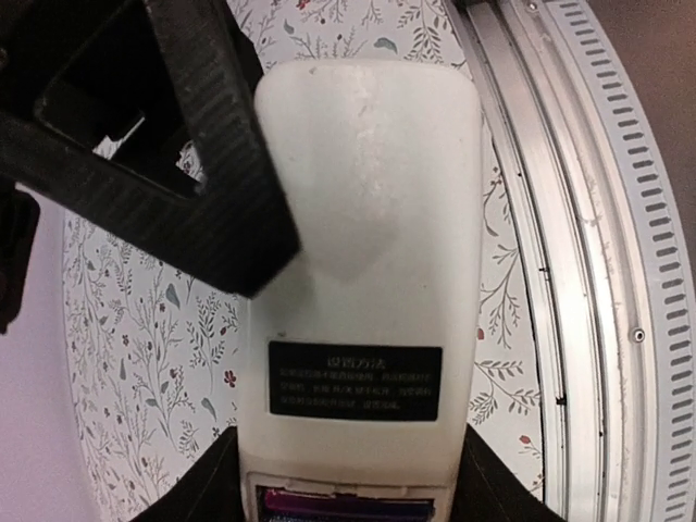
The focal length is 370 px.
What distance is the surface at [475, 108] from the camera at? [cm] Just the number.

7.4

Camera-to-surface at [45, 337] range? [cm] Just the number.

50.9

is the surface at [617, 51] nearer to camera compared to the surface at [239, 425]
(Y/N)

N.

i need the depth for the surface at [116, 248]
[cm] Just the number.

45.6

